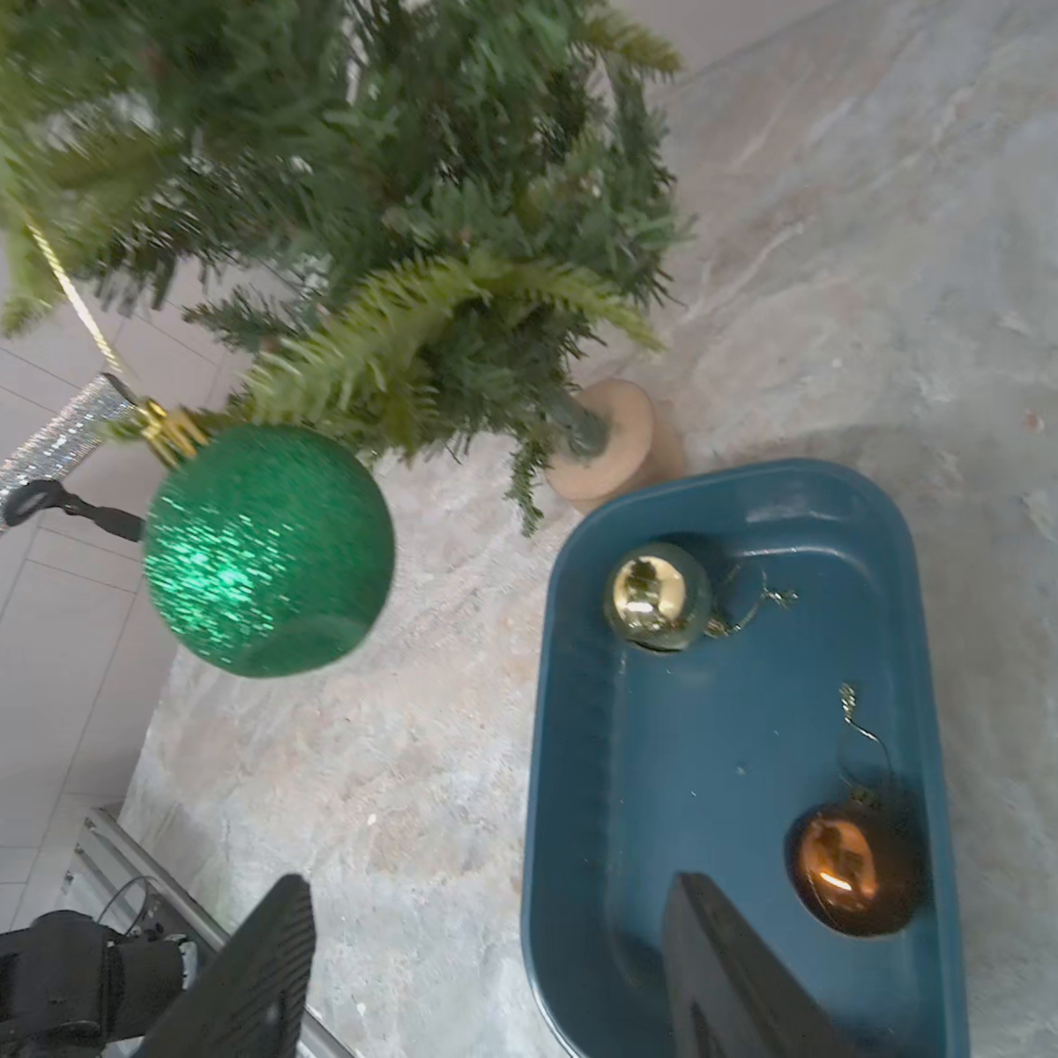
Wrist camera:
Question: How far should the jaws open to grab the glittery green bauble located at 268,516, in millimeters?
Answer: Something like 53 mm.

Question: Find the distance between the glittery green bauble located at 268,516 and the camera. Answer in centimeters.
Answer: Approximately 12.4 cm.

